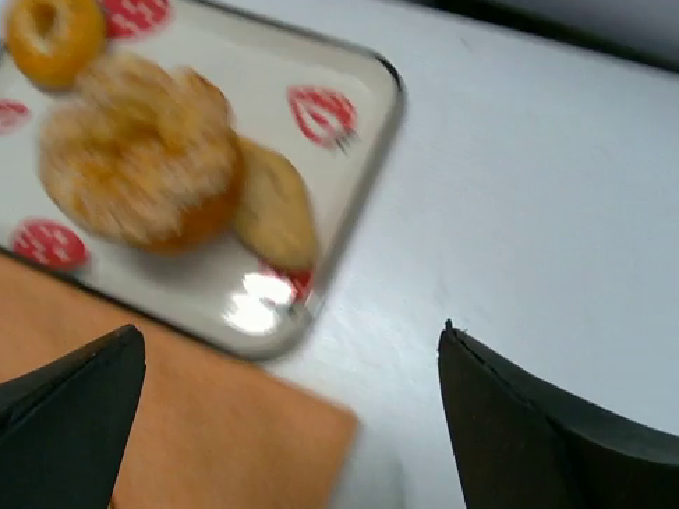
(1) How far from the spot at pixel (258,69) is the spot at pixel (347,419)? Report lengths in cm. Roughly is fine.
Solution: Estimated: 29 cm.
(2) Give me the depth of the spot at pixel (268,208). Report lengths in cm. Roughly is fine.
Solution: About 38 cm from the camera.
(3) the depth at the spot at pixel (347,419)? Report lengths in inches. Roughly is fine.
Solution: About 14 in.
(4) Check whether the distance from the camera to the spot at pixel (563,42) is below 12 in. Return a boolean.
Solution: False
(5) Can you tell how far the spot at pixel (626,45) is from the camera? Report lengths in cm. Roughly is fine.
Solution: The depth is 45 cm.
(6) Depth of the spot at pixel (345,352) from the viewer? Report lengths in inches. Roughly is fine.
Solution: Roughly 16 in from the viewpoint.
